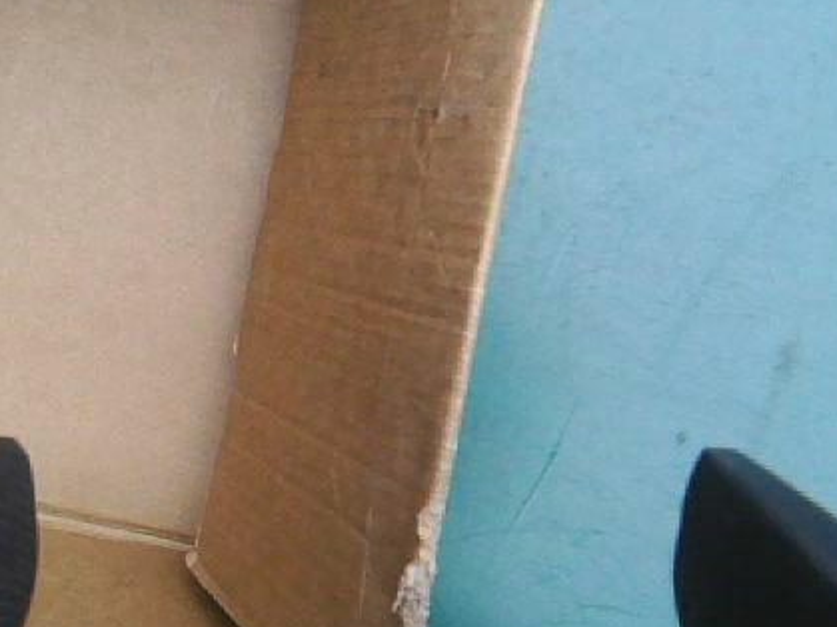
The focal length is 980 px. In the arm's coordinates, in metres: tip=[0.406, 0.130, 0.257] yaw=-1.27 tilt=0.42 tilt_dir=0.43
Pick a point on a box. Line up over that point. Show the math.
Box: pixel (112, 120)
Spot straight below the gripper: (373, 433)
Error right in the image ≈ -0.083 m
Error up in the image ≈ 0.080 m
Image right, in the arm's axes = (cos(yaw), sin(yaw)) = (cos(-1.27), sin(-1.27)) = (0.296, -0.955)
Image up, in the arm's axes = (-sin(yaw), cos(yaw)) = (0.955, 0.296)
Move = error right · image right + error up · image up = -0.083 · (0.296, -0.955) + 0.080 · (0.955, 0.296) = (0.052, 0.103) m
Goal = tip + move = (0.406, 0.130) + (0.052, 0.103) = (0.458, 0.233) m
Distance to move = √(0.052² + 0.103²) = 0.115 m
Lined up to begin with (within 0.02 m)? 0.115 ≥ 0.02, so no
